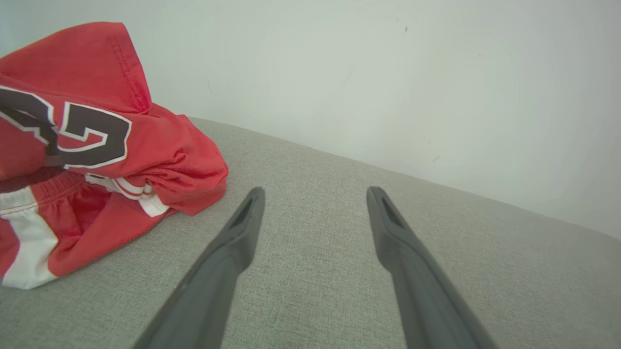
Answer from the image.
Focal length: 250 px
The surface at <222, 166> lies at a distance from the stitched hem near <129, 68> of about 5.1 in.
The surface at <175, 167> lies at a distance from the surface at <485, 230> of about 16.2 in.
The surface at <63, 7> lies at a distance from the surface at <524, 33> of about 40.5 in.
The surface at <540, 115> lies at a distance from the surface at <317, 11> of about 21.5 in.
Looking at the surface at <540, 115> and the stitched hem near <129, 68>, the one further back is the surface at <540, 115>.
